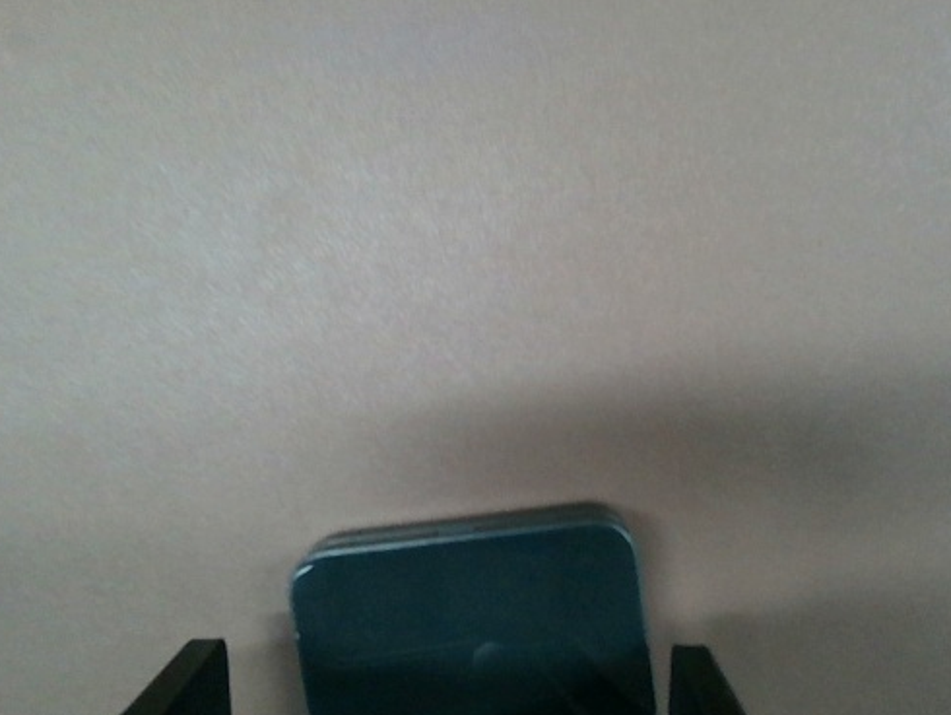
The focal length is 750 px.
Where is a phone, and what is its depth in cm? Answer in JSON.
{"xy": [472, 649], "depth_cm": 15.7}
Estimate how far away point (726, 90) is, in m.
0.160
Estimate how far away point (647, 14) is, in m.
0.160
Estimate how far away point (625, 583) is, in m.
0.155
